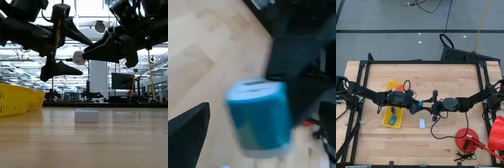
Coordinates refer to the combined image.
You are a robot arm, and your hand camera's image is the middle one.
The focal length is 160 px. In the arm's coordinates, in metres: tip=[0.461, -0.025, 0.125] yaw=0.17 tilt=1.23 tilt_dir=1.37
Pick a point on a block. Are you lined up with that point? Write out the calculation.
Block: at (259, 114)
Going straight down, the gripper lands at: (175, 150)
Offset right in the image ≈ -0.023 m, after correcting for the viewing angle (in raw pixels, the point is right of the landing spot)
Offset up in the image ≈ -0.020 m, after correcting for the viewing angle (in raw pixels, the point is above the landing spot)
Image right, in the arm's axes = (cos(yaw), sin(yaw)) = (cos(0.17), sin(0.17)) = (0.986, 0.169)
Image up, in the arm's axes = (-sin(yaw), cos(yaw)) = (-0.169, 0.986)
Move = offset right × image right + offset up × image up = -0.023 × (0.986, 0.169) + (-0.020) × (-0.169, 0.986) = (-0.019, -0.024) m
Target = tip + move = (0.461, -0.025) + (-0.019, -0.024) = (0.442, -0.049) m
Length of the move = √((-0.019)² + (-0.024)²) = 0.031 m
Lined up (within 0.02 m)? 0.031 ≥ 0.02, so no
